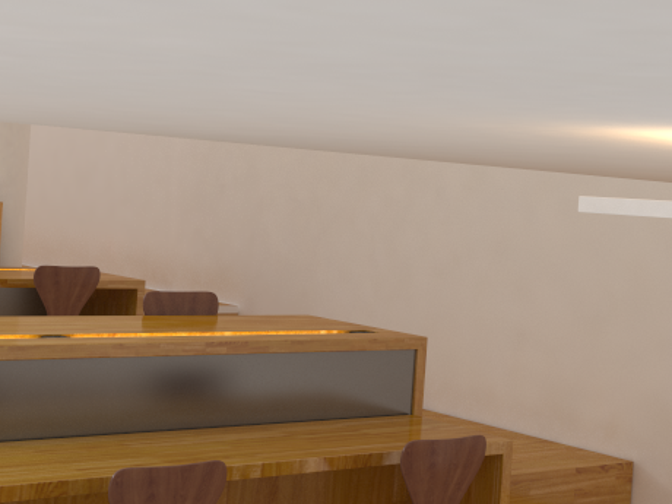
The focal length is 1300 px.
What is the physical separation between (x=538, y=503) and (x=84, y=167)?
18.2 ft

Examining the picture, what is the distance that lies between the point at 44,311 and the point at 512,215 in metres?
2.81

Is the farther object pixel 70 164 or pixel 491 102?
pixel 70 164

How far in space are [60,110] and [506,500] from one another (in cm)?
366

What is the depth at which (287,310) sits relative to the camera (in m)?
8.25

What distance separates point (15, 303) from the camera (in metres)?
7.50

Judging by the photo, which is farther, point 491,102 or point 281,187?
point 281,187

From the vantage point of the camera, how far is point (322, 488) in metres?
4.97

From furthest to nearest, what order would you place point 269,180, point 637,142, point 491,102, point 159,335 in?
point 269,180, point 159,335, point 637,142, point 491,102

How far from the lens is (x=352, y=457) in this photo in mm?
4391

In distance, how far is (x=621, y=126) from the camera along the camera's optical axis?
1.23m

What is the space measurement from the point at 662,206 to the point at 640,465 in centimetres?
524

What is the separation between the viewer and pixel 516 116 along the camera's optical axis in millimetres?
1176

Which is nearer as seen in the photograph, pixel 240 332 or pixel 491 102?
pixel 491 102

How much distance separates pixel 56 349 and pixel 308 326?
4.68ft

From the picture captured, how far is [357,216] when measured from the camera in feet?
25.5

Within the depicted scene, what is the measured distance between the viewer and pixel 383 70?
828 mm

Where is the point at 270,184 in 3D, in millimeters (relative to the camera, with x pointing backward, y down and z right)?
(-8408, -437, -424)

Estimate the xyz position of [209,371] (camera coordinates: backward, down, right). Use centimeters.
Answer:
(-464, 43, -45)

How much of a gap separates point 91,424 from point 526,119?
335 centimetres

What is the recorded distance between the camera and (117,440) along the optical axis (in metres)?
4.28

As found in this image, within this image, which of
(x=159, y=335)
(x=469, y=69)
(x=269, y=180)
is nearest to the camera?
(x=469, y=69)

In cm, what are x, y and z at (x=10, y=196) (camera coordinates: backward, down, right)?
(-795, -34, -203)
